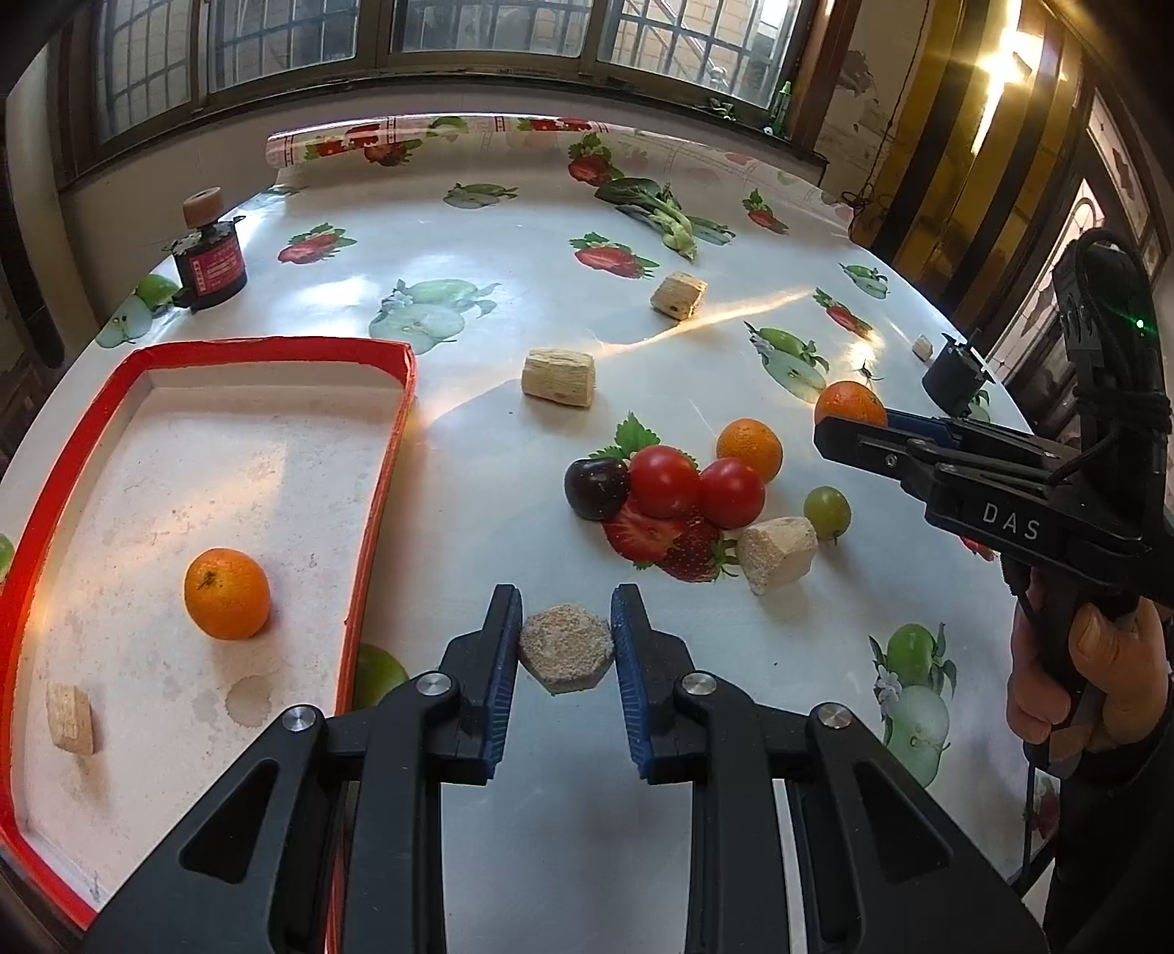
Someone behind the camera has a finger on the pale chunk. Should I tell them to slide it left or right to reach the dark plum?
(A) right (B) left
B

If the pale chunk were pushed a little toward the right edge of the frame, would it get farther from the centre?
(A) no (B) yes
B

